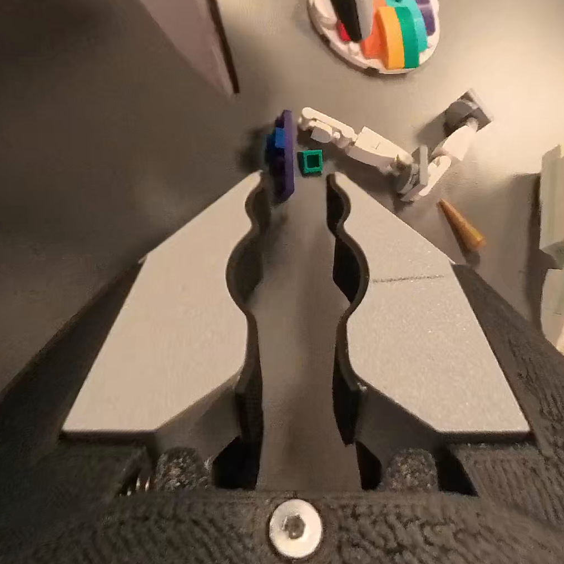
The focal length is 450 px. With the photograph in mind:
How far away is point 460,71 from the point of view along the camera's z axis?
0.628ft

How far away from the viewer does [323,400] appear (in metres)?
0.148

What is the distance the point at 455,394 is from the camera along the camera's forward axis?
0.071 metres

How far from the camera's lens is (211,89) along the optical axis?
157 millimetres

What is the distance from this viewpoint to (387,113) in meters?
0.176

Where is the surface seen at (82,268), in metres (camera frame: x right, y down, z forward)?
(-0.059, -0.005, 0.136)

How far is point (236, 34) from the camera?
0.164 m

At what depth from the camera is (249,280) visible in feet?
0.356

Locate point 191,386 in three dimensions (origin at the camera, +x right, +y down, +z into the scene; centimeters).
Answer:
(-1.4, 1.6, 7.4)

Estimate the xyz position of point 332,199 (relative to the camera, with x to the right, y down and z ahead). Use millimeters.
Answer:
(15, -24, 123)

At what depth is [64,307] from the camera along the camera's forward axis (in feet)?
0.437

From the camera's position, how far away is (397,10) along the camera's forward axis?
171mm

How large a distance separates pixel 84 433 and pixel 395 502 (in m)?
0.044
